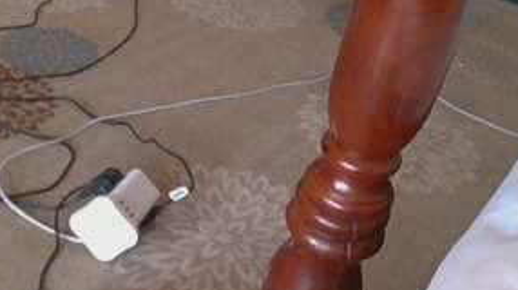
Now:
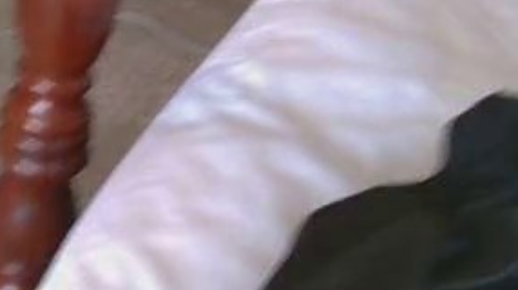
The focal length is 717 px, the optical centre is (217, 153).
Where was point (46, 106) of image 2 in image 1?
[350, 185]
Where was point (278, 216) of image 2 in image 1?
out of view
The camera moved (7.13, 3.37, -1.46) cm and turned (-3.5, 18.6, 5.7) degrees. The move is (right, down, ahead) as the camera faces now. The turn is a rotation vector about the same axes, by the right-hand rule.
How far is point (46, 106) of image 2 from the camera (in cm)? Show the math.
Match in image 1: (350, 185)
Lens distortion: small
Corrected for the turn = (350, 185) rotated by (3.5, -18.6, -5.7) degrees = (116, 139)
Disparity in x = 116 − 46 = 70 px
Pixels from centre = 116 − 217 = -101 px
Depth = (focal length × move right − pixels from centre × move ahead) / disparity = (717 × 7.13 − (-101) × (-1.46)) / 70 = (5112.21 − 147.46) / 70 = 4964.75 / 70 = 70.9 cm
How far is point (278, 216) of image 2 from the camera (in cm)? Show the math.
Match in image 1: out of view, so can't triangulate
Depth ≈ 46.7 cm
